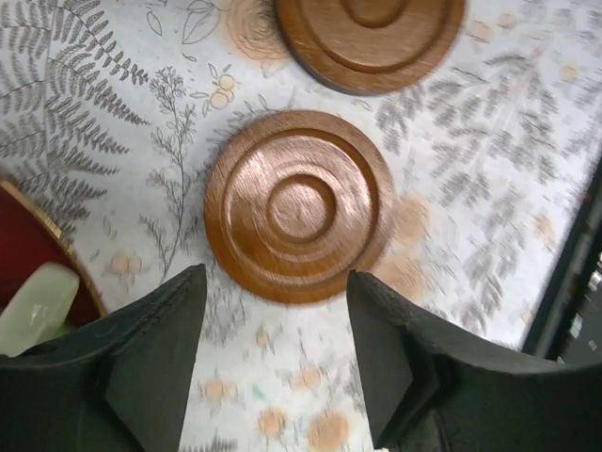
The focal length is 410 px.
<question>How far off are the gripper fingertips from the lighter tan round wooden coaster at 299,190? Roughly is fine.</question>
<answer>9 centimeters.</answer>
